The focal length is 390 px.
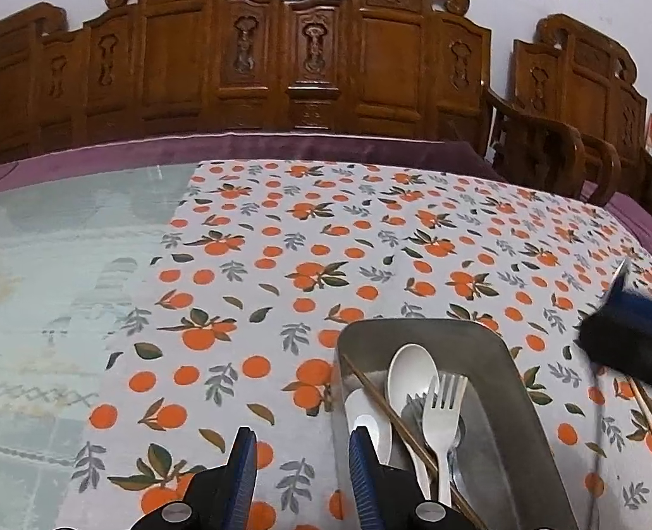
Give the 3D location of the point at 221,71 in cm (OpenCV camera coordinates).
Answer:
(-32.4, -65.2, 114.0)

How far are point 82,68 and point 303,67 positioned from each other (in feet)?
2.583

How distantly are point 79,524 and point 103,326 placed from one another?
187mm

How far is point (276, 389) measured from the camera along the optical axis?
0.267m

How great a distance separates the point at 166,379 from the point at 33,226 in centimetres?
40.9

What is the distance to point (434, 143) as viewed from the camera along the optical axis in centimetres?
120.7

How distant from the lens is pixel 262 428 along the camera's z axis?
0.238m

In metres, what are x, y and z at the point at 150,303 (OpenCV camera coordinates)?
(-0.161, 0.031, 0.332)

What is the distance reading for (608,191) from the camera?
0.761 metres

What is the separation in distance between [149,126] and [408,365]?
1260 millimetres

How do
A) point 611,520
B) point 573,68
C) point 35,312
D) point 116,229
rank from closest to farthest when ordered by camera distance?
point 611,520, point 35,312, point 116,229, point 573,68

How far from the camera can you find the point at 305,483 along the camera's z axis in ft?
0.684

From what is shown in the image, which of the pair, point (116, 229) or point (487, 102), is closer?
point (116, 229)

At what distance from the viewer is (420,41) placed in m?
1.132

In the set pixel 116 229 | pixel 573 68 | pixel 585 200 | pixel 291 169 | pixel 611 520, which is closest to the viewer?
pixel 611 520

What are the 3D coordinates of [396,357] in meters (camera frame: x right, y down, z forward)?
(0.046, 0.059, 0.246)

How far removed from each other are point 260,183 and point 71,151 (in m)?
1.018

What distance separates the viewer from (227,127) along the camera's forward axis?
1201 mm

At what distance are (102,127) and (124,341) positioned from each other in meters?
1.209

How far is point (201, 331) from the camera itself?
30.7 cm

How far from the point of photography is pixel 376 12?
1.094 m

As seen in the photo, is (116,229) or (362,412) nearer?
(362,412)

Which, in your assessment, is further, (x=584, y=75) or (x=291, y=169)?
(x=584, y=75)
